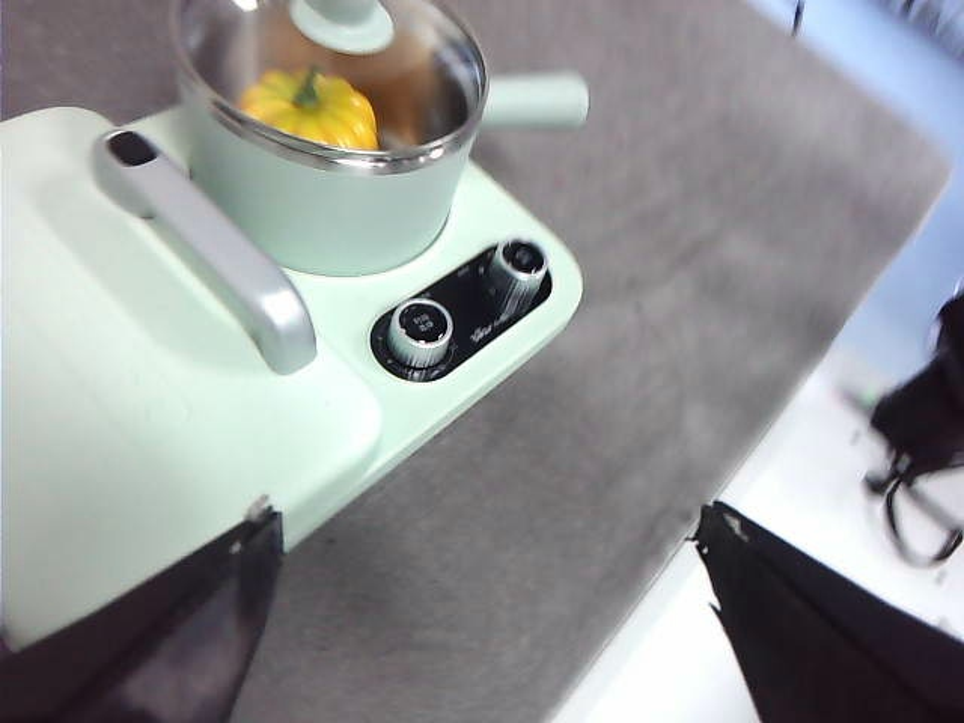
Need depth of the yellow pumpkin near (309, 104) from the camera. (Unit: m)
0.375 m from the camera.
